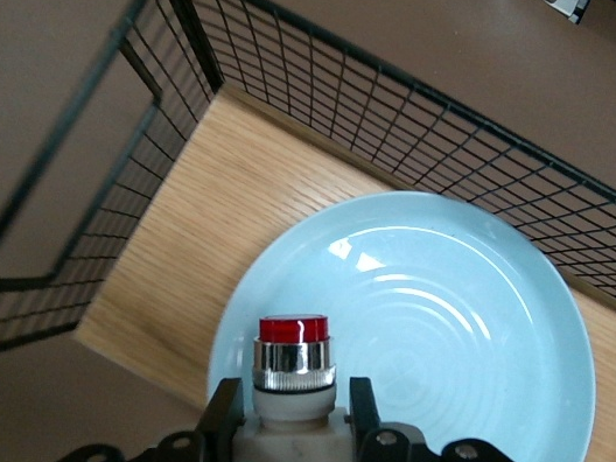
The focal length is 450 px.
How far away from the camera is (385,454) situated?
0.109 m

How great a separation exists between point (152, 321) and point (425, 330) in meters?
0.137

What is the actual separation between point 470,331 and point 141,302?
167 millimetres

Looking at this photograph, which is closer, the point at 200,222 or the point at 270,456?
the point at 270,456

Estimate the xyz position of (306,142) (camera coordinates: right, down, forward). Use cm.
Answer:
(-0.1, -4.6, 23.8)

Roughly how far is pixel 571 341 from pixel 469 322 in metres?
0.049

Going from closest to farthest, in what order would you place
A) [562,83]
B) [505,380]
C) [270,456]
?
[270,456], [505,380], [562,83]

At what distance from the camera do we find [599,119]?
1.332 ft

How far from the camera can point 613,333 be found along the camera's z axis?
231 mm

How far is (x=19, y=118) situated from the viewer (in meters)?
0.397

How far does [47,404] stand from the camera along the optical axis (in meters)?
0.380

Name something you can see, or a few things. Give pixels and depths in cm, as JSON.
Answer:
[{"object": "plate", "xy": [473, 345], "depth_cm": 22.5}]

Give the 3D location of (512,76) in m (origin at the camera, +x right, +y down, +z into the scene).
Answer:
(0.188, -0.142, 0.407)

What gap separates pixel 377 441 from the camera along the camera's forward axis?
0.115 metres

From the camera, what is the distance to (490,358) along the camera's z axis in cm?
22.4

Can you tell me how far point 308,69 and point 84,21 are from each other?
20.2 cm

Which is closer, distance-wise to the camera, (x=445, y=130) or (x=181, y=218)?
(x=181, y=218)

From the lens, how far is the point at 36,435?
0.378 metres
